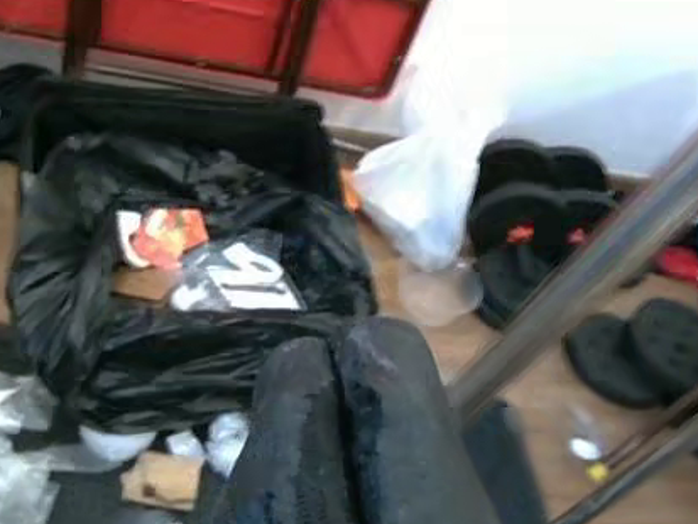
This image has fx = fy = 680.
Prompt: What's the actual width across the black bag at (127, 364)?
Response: About 46.8 centimetres, judging by the image.

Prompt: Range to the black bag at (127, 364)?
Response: 84.5 centimetres.

